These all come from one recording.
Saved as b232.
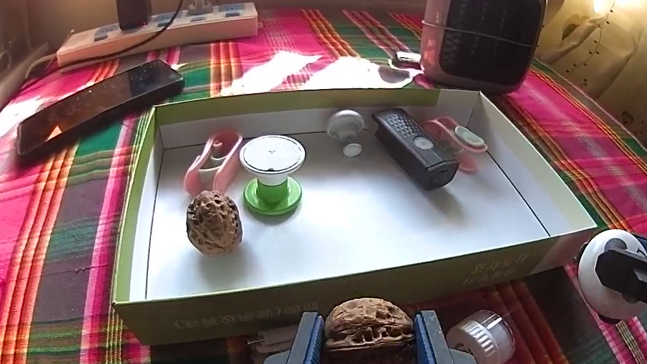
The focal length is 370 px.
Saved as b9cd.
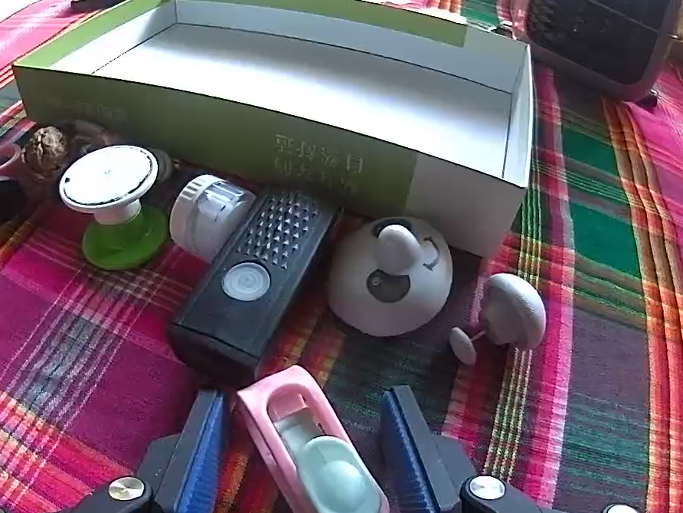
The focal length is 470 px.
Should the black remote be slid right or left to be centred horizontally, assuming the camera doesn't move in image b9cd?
right
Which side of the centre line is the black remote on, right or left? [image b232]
right
